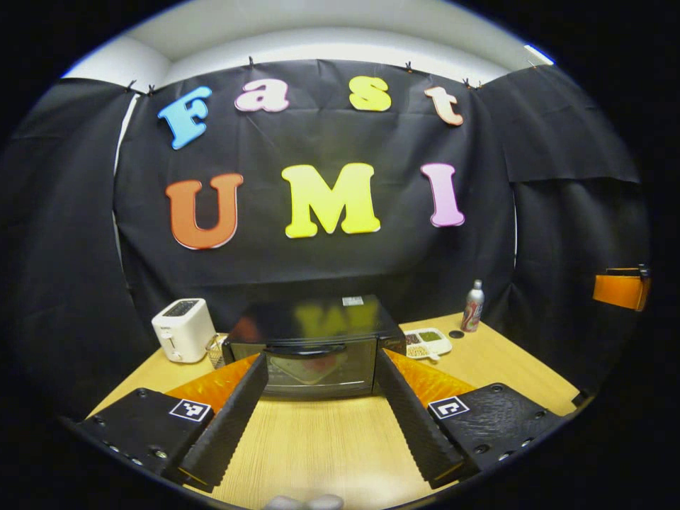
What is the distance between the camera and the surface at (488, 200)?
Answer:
0.832m
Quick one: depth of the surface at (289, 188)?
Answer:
0.740m
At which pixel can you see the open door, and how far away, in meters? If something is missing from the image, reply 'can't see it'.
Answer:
can't see it
